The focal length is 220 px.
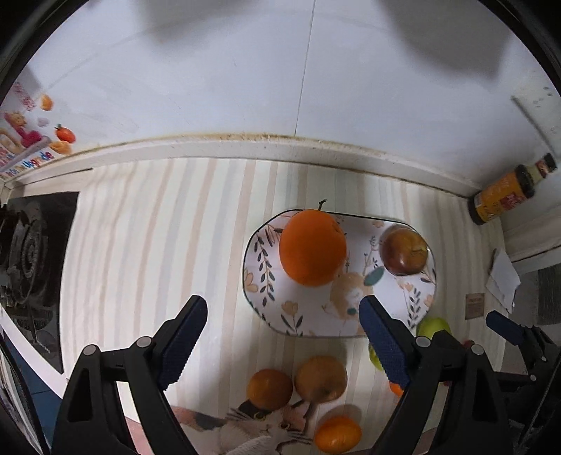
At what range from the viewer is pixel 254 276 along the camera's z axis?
10.13 inches

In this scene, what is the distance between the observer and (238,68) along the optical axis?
0.17 meters

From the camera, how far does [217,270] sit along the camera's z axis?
0.28 m

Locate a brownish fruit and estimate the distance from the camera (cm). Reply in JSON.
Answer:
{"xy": [321, 379], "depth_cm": 19.2}

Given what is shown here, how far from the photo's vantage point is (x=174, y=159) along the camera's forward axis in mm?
319

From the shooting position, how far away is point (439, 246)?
0.30m

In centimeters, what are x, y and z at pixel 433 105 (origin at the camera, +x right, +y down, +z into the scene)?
(18.7, -16.4, 18.0)

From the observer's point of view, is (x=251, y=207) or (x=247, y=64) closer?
(x=247, y=64)

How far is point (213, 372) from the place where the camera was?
0.777ft

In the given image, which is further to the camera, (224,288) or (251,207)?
(251,207)

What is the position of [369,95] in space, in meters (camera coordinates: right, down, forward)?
(0.101, -0.166, 0.196)

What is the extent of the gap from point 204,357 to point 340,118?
1.187 feet

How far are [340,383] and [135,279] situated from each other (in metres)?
0.31

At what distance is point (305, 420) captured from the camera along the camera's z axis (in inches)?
8.71

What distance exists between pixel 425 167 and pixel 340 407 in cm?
40.5

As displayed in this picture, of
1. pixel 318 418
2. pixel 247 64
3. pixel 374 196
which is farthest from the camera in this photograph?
pixel 374 196

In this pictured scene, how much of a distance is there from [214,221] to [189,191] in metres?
0.07

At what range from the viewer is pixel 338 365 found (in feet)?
0.68
